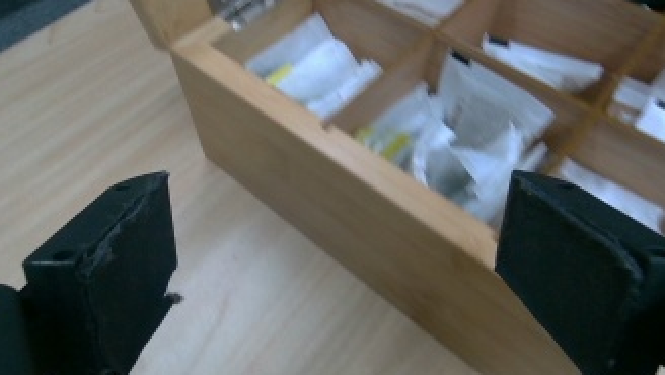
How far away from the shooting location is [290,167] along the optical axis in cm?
17.9

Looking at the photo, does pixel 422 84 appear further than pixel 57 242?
Yes

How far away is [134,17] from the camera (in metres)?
0.316

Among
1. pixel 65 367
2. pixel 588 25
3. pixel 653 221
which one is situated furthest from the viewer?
pixel 588 25

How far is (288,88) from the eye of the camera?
0.210 metres

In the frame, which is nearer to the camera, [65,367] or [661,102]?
[65,367]

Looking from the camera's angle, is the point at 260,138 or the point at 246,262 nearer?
the point at 260,138

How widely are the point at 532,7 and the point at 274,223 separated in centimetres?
16.7

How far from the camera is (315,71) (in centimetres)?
21.4

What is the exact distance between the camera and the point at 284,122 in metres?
0.162

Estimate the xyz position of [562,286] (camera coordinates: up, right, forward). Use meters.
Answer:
(-0.019, 0.043, 0.084)

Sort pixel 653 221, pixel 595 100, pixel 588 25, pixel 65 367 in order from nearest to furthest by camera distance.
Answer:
1. pixel 65 367
2. pixel 653 221
3. pixel 595 100
4. pixel 588 25

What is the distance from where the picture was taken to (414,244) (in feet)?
0.497

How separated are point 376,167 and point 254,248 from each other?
0.296ft

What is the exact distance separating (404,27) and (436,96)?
0.034m

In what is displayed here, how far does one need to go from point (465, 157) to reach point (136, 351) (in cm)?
13.2

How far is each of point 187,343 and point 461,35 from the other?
0.616 ft

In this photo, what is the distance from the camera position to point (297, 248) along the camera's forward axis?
214mm

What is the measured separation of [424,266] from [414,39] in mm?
102

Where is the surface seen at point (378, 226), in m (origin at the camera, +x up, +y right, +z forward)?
(-0.014, 0.016, 0.160)

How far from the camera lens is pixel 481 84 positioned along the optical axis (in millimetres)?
185

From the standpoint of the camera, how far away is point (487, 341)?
161mm

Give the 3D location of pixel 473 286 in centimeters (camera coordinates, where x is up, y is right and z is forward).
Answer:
(-3.2, 4.5, 14.3)
